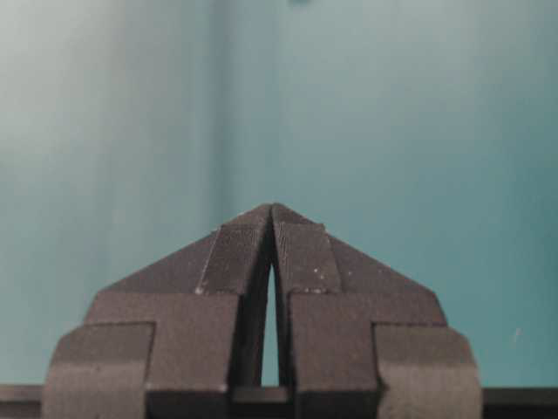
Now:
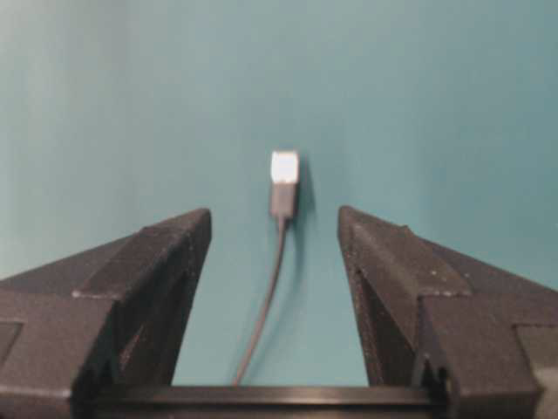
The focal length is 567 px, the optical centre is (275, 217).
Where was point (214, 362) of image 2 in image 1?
out of view
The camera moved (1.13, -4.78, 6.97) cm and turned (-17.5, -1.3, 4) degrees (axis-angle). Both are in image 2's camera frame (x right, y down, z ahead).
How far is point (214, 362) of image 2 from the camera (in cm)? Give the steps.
Match in image 1: out of view, so can't triangulate
Depth by eye ≈ 27.8 cm
